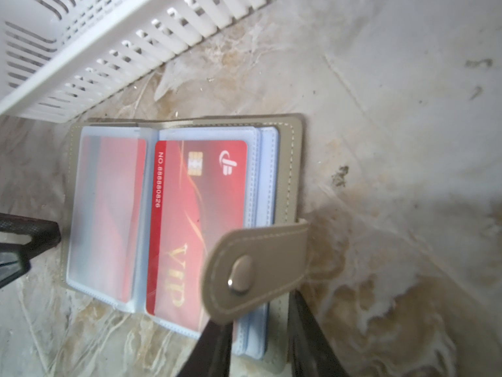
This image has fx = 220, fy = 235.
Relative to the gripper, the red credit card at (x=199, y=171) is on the left.
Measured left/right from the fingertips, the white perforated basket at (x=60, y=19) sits 16.2 cm to the left.
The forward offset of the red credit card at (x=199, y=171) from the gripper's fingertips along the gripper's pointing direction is 3.6 cm.
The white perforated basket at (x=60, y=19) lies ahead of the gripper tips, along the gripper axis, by 14.5 cm.
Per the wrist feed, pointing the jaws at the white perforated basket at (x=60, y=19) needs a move up.
